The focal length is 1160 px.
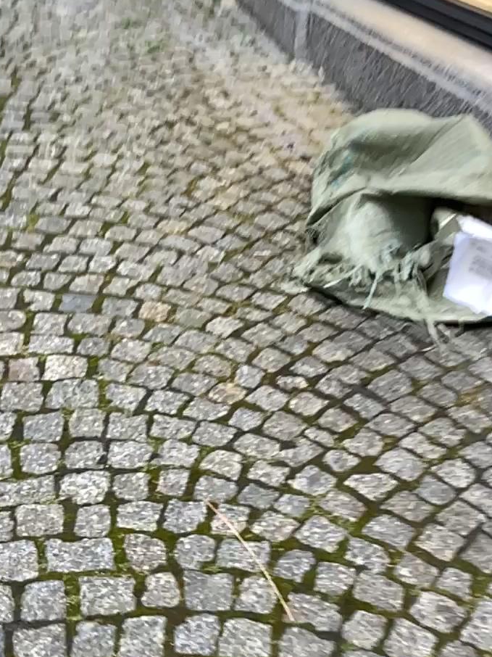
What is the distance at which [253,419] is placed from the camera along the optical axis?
1.59 m

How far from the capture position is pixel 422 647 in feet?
4.08

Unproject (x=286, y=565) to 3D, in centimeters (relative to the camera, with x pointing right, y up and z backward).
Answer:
(5, -27, -134)

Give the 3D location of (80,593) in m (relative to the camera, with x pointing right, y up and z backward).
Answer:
(-0.18, -0.28, -1.29)

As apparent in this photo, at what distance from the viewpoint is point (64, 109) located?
8.32 ft

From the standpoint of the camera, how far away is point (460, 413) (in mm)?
1618

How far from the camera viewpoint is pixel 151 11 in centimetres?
318

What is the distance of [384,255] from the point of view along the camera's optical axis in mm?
1855

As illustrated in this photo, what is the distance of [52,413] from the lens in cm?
158

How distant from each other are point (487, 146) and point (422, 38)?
1.82 feet

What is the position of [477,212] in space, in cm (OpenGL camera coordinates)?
(37, 19, -185)

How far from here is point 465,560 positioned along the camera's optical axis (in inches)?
53.6

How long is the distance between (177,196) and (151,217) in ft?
0.35

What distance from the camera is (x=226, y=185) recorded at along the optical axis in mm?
2236
